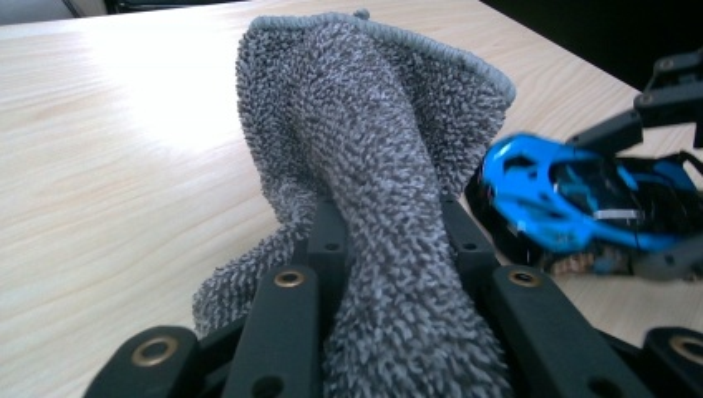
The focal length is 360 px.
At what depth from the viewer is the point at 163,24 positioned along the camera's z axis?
0.30 m

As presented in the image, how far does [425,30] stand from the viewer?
408 millimetres

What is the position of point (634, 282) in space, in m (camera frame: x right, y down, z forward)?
(0.179, 0.053, 0.226)

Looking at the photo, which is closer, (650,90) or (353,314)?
(353,314)

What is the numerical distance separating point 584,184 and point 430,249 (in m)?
0.13

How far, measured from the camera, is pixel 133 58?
26.6 centimetres

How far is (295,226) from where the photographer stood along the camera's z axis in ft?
0.33

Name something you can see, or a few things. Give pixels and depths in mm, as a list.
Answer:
- car (572, 199): 153 mm
- cloth (373, 166): 82 mm

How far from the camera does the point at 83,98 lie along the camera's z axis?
229 millimetres

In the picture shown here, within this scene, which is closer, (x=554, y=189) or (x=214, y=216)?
(x=554, y=189)

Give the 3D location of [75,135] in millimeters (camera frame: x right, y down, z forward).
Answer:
(-162, -37, 208)

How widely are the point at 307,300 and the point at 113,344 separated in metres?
0.13

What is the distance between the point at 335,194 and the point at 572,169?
0.430 feet

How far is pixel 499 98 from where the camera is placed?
0.10m

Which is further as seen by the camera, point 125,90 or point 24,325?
point 125,90

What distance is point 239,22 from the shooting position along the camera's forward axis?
0.33 metres

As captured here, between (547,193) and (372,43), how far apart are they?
102 millimetres

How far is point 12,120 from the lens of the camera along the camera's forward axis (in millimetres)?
206
